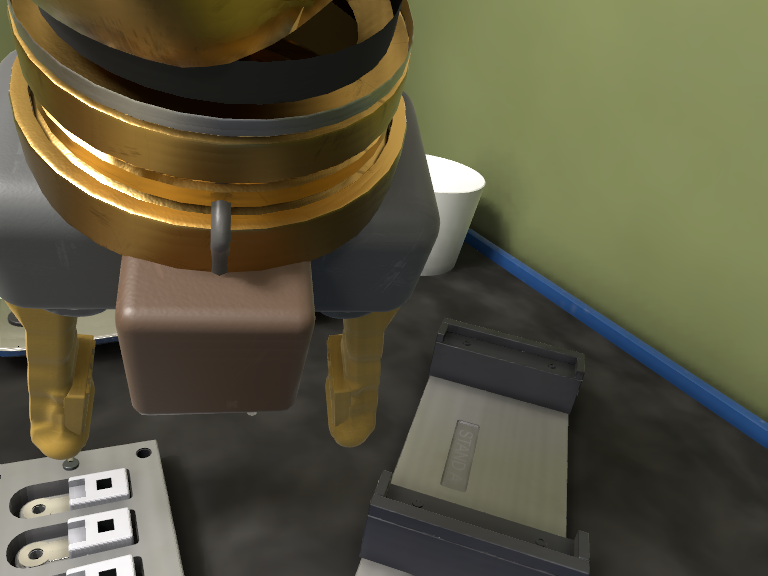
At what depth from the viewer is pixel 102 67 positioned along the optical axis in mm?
87

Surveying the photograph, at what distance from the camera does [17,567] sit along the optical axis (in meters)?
0.235

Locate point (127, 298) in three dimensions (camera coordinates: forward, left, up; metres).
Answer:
(0.102, 0.040, -0.002)

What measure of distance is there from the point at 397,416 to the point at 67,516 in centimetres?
17.1

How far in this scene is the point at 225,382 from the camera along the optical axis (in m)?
0.119

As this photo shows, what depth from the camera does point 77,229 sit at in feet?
0.353

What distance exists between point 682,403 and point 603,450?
90 millimetres

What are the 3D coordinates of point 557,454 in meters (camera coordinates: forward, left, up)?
(0.341, -0.091, -0.087)

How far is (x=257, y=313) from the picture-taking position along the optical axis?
0.105 metres

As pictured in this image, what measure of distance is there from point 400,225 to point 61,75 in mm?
62

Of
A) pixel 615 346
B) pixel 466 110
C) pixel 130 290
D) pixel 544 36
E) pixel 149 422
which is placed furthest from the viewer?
pixel 466 110

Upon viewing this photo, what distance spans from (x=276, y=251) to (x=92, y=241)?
34mm

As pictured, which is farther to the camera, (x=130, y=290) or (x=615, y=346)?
(x=615, y=346)

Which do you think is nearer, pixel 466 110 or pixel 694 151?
pixel 694 151

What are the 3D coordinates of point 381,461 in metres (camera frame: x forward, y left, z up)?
(0.328, 0.001, -0.088)

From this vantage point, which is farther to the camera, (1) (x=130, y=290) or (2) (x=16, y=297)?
(2) (x=16, y=297)

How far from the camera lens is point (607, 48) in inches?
18.33

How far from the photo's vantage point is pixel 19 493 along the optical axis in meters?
0.260

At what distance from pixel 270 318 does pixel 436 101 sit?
22.56 inches

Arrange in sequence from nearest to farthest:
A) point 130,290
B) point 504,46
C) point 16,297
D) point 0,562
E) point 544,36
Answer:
point 130,290, point 16,297, point 0,562, point 544,36, point 504,46

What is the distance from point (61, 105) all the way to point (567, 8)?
478 millimetres

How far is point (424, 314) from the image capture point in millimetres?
470

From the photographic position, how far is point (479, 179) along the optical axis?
0.538 meters
